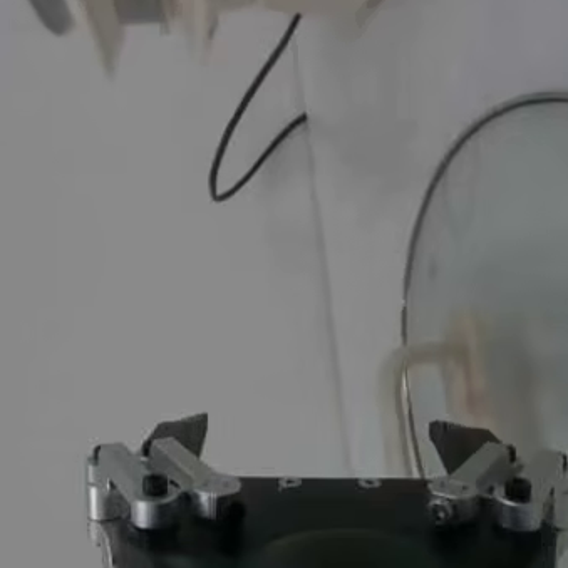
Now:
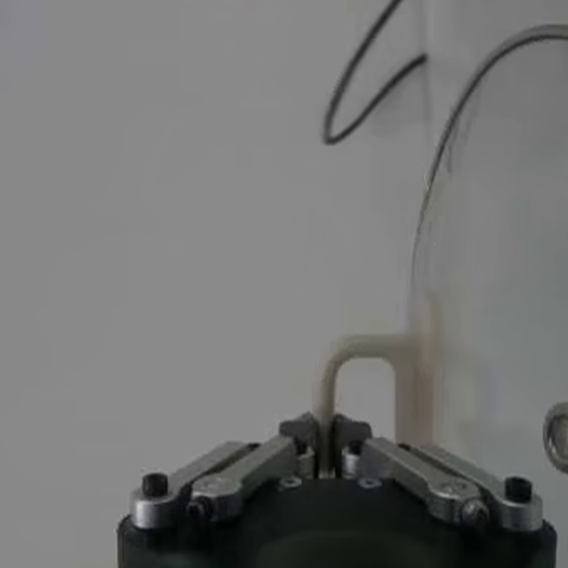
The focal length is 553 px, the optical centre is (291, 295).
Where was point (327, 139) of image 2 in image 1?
[216, 197]
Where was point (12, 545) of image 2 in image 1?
out of view
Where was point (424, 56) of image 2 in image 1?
[303, 116]
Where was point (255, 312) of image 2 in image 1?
[159, 365]
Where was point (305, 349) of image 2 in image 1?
[210, 396]
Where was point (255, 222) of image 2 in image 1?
[154, 278]
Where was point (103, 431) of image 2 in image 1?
[10, 498]
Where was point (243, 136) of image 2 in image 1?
[138, 198]
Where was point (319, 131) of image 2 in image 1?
[210, 190]
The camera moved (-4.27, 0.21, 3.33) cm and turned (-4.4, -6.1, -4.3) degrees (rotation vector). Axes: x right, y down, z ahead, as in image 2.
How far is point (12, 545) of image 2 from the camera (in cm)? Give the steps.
Same point in image 1: out of view, so can't triangulate
Depth ≈ 52.9 cm
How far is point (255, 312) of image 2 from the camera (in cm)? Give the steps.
Same point in image 1: (159, 365)
Lens distortion: small
With the camera's turn undone = (159, 365) rotated by (4.4, 6.1, 4.3) degrees = (217, 314)
Disparity in x = 217 - 255 = -38 px
Pixels from centre = 217 - 291 = -74 px
Depth = (focal length × move right - pixels from centre × move ahead) / disparity = (553 × (-4.27) - (-74) × 3.33) / (-38) = (-2361.31 - (-246.42)) / (-38) = -2114.89 / (-38) = 55.7 cm
